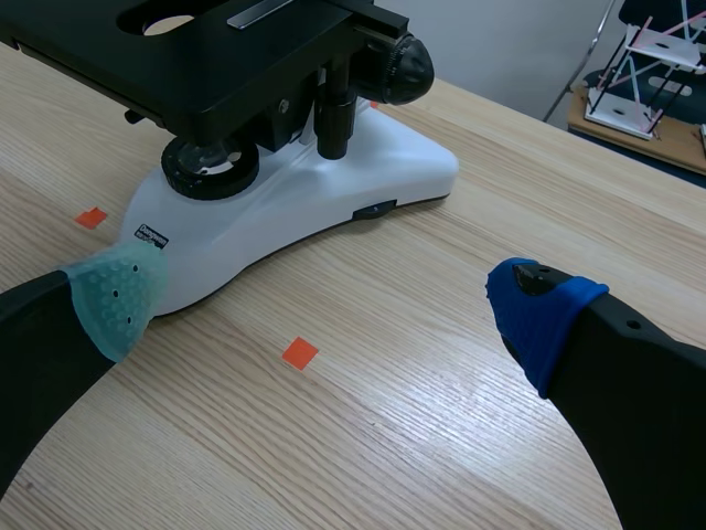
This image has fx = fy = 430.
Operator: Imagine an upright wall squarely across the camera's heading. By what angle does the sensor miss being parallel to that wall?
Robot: about 55°
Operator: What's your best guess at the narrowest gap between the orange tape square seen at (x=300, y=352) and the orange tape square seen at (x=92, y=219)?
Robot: about 7.7 inches
